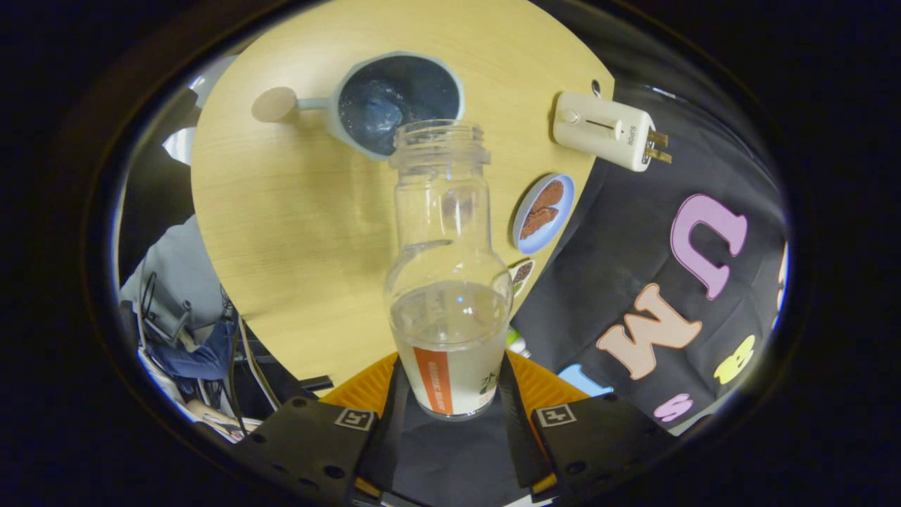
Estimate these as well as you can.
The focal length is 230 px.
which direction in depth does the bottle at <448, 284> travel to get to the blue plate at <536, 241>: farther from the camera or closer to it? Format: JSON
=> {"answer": "farther"}
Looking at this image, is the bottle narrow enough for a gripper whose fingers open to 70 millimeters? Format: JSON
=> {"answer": true}
